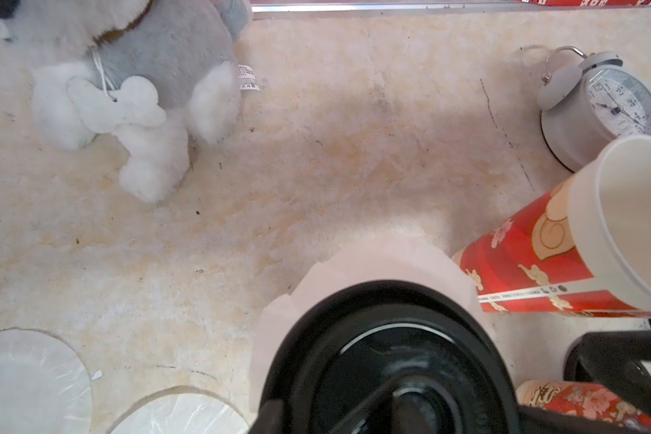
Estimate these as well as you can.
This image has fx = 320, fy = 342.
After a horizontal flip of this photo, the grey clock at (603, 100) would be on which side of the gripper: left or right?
left
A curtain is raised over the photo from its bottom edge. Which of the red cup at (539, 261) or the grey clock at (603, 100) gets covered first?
the red cup
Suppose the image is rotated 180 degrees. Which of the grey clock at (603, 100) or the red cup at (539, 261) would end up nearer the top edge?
the red cup
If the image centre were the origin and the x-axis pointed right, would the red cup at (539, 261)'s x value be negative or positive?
positive
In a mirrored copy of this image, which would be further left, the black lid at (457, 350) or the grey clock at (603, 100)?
the grey clock
